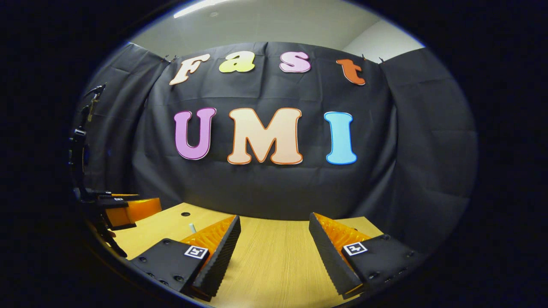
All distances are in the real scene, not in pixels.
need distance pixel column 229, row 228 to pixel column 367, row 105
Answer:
89.3 centimetres or so.
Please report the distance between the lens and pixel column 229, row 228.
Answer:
10.4 centimetres.
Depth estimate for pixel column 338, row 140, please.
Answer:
Approximately 60.8 centimetres.
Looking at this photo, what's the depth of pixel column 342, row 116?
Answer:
Its depth is about 61.4 centimetres.
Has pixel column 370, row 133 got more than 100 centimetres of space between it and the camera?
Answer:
nope
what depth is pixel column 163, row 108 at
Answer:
Its depth is about 58.7 centimetres.
